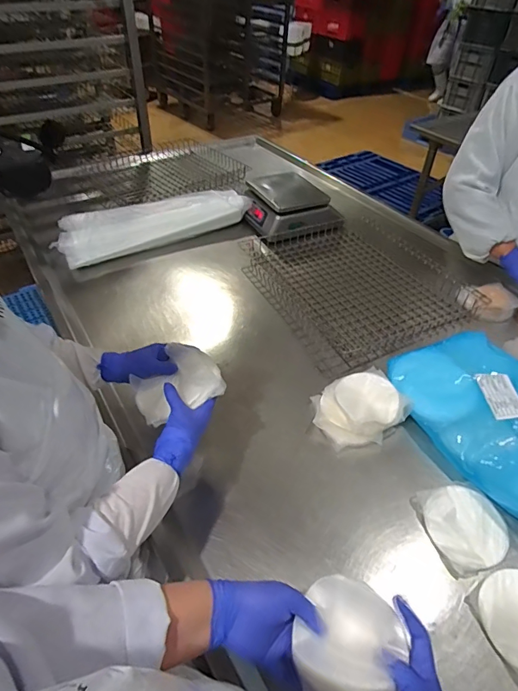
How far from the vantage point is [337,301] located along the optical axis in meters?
1.076

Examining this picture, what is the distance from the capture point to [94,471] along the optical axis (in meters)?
0.584

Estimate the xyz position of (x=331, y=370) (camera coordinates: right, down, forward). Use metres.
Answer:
(0.158, 0.054, 0.932)

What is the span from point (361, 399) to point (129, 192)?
1.180m

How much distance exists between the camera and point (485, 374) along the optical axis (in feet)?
2.662

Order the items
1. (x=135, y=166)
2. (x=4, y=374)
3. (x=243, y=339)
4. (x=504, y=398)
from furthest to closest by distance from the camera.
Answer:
(x=135, y=166) → (x=243, y=339) → (x=504, y=398) → (x=4, y=374)

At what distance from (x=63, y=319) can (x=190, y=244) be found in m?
0.434

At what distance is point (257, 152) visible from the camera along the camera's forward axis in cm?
180.7

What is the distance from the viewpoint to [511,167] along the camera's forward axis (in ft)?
3.461

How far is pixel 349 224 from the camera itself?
134.5 cm

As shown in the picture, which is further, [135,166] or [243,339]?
[135,166]

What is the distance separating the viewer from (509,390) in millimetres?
770

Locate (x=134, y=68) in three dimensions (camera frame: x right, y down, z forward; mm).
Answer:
(-496, -1100, 1691)

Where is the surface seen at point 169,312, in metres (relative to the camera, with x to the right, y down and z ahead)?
(-0.224, -0.083, 1.066)

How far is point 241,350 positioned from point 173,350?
0.256 m

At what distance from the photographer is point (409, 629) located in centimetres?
45.5

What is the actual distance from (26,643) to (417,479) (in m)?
0.607

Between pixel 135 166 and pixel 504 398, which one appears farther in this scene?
pixel 135 166

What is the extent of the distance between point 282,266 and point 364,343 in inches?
13.76

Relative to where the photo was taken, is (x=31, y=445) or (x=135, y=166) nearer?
(x=31, y=445)

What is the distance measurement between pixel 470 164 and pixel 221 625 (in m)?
1.136

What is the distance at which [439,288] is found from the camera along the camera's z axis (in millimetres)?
1123

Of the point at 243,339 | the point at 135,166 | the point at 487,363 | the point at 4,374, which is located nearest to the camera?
the point at 4,374
